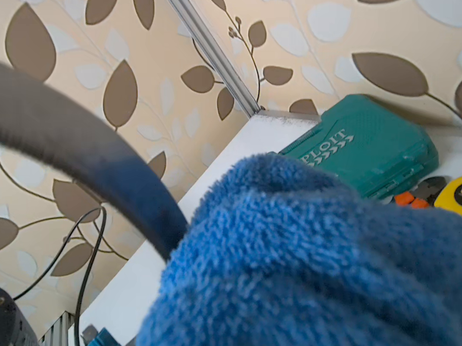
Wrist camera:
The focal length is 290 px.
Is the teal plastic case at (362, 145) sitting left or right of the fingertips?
right
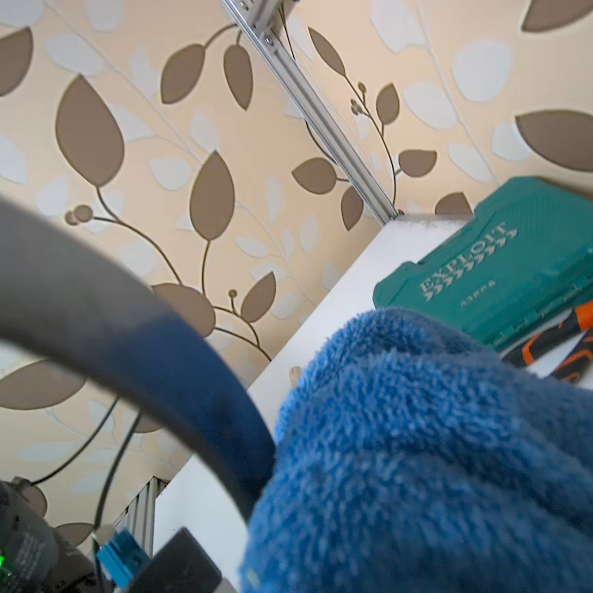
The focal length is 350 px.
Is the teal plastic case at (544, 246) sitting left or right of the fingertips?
right
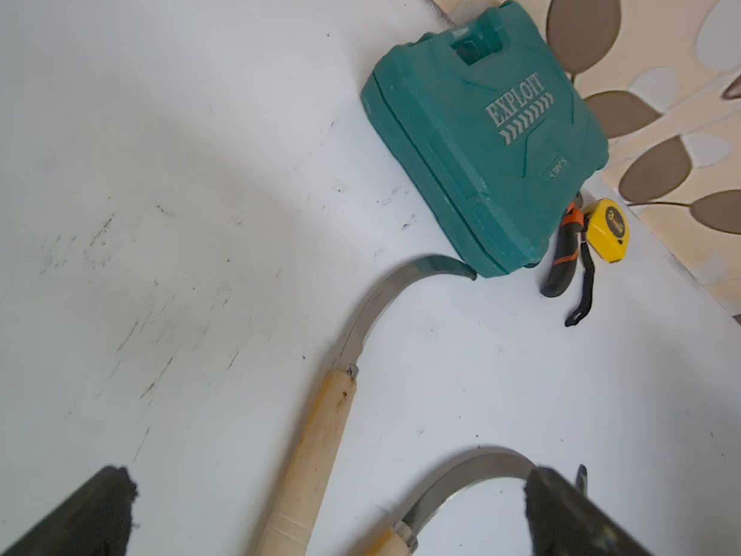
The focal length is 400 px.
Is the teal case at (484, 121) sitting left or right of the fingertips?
right
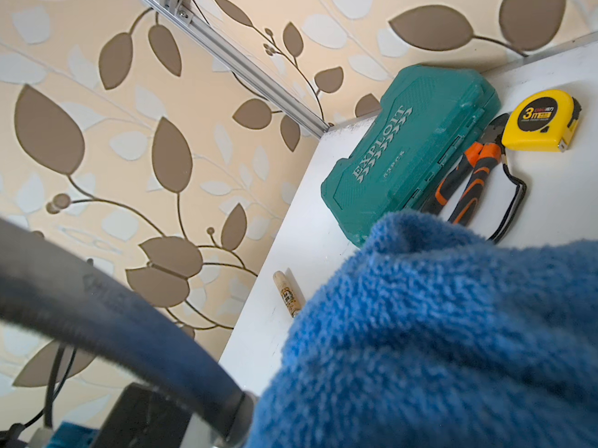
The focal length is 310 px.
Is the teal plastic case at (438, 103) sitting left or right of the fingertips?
right
